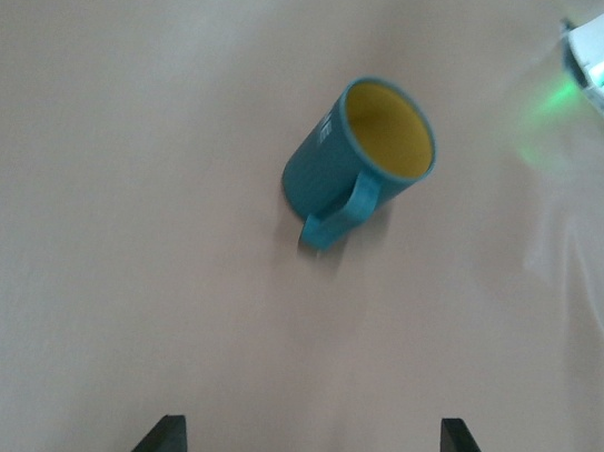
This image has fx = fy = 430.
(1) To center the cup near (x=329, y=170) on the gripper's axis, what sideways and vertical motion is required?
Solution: right by 0.002 meters; up by 0.113 meters
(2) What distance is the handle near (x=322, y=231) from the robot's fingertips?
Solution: ~0.162 meters
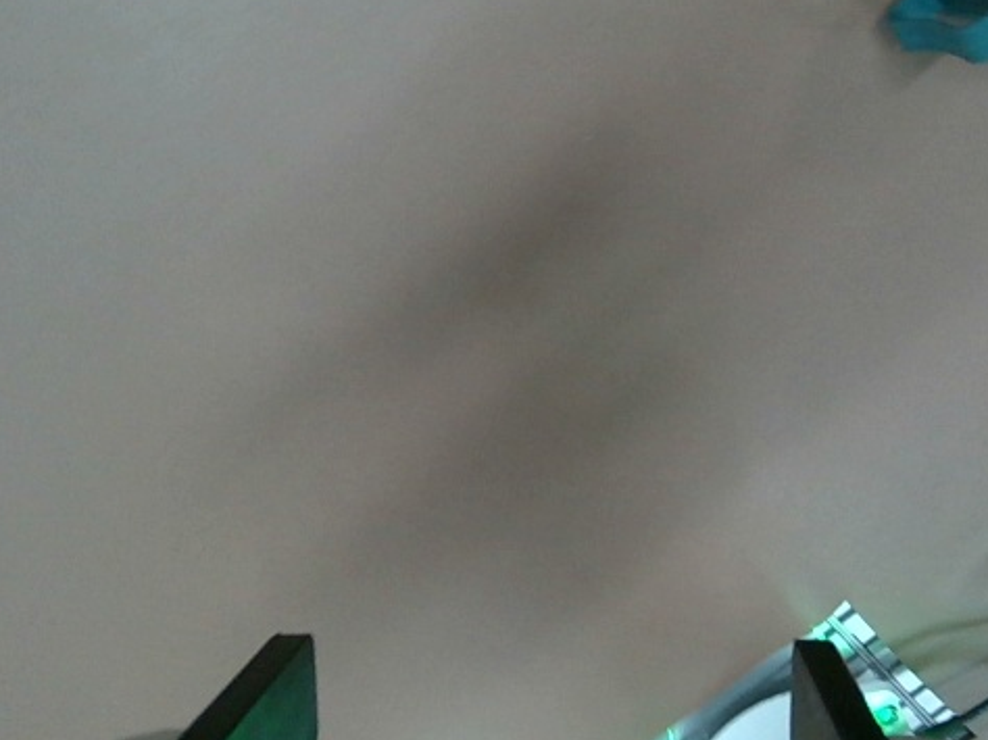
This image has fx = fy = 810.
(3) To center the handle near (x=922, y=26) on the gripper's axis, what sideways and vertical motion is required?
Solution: right by 0.147 meters; up by 0.186 meters
